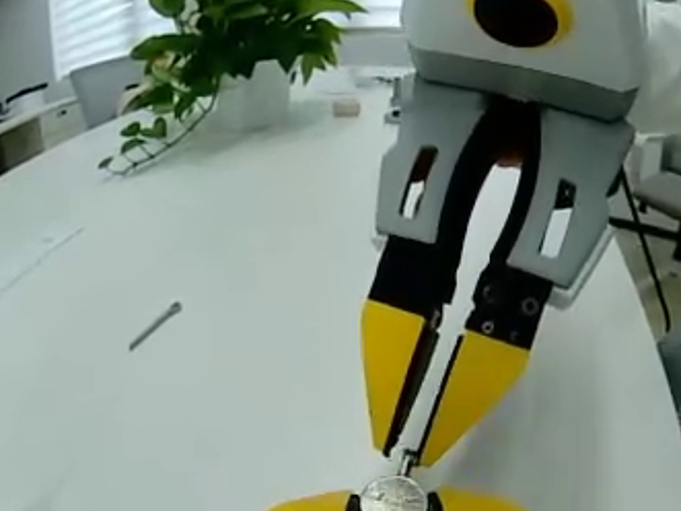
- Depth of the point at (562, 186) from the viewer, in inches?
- About 5.0 in.
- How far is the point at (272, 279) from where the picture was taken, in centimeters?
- 33.3 cm, roughly.
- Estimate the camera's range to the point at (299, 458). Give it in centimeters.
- Somewhere near 19.3 cm.
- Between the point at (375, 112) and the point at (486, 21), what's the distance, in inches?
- Estimated: 31.6 in.
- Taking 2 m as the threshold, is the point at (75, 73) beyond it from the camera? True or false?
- false
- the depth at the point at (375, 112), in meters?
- Close to 0.868 m.
